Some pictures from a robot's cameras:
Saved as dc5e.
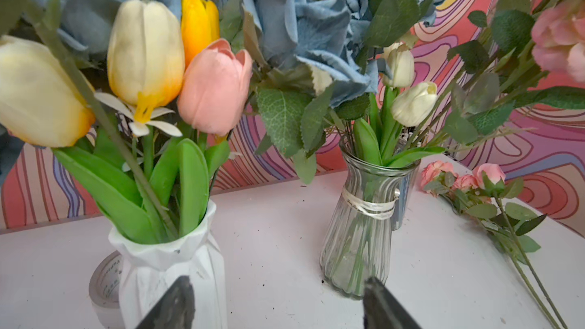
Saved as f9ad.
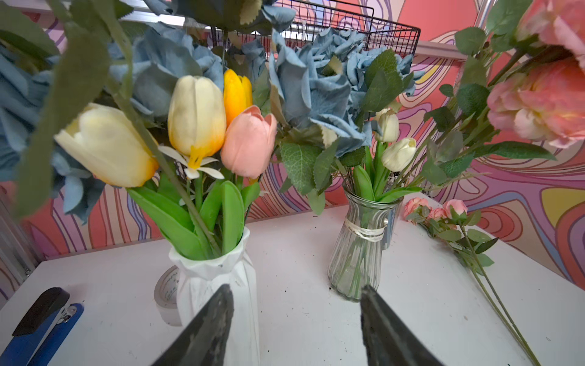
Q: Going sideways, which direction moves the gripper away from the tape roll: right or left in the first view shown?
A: right
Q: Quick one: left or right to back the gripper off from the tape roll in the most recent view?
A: right
